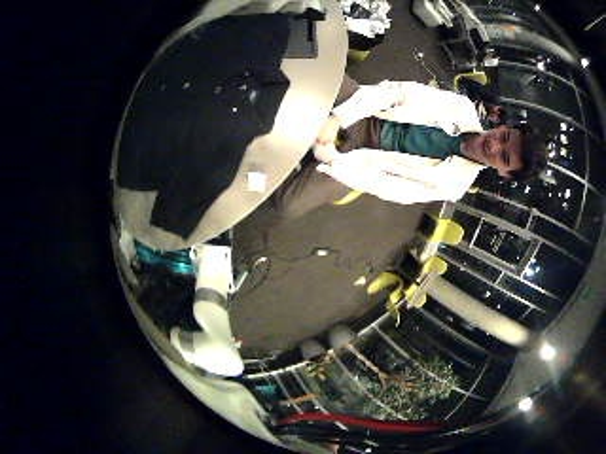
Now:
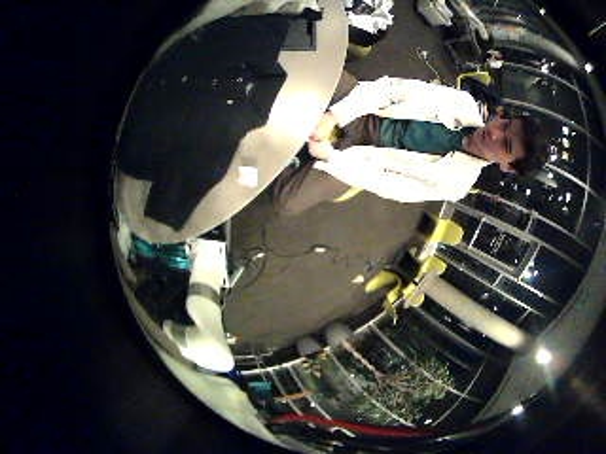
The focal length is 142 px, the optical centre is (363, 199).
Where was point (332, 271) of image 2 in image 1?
[334, 273]
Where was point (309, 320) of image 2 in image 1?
[312, 323]
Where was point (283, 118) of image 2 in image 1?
[287, 123]
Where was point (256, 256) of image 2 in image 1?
[259, 260]
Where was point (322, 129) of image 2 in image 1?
[326, 132]
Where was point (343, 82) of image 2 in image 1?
[345, 86]
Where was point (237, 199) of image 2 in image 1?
[245, 205]
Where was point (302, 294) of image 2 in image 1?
[304, 297]
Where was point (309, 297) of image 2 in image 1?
[312, 300]
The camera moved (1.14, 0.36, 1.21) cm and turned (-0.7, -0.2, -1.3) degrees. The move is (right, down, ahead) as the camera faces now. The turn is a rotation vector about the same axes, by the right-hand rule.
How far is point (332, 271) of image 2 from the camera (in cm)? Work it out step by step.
Same point in image 1: (334, 273)
Lens distortion: too large to triangulate
Depth ≈ 161.9 cm
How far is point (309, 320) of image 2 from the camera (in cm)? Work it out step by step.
Same point in image 1: (312, 323)
Lens distortion: too large to triangulate
Depth ≈ 170.8 cm
